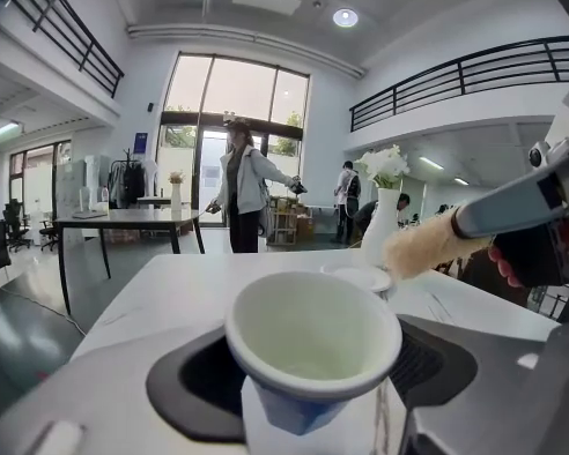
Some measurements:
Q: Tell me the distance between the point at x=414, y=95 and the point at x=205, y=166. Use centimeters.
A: 477.0
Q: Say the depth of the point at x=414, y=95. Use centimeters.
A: 241.2
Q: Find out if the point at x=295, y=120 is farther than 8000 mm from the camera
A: no
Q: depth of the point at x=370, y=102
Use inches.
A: 139.1
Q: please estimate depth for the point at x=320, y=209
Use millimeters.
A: 4084
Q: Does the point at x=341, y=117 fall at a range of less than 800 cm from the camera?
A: yes
